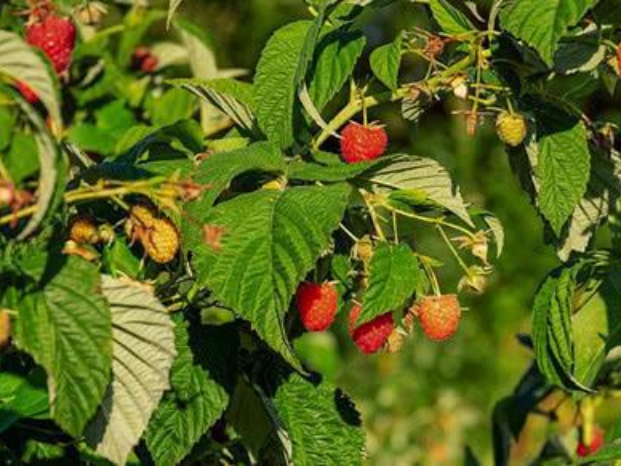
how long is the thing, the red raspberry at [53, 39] 1.0 inches
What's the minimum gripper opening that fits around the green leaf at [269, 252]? 2.1 inches
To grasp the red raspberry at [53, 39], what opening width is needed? 0.7 inches
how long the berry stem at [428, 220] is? 1.5 inches
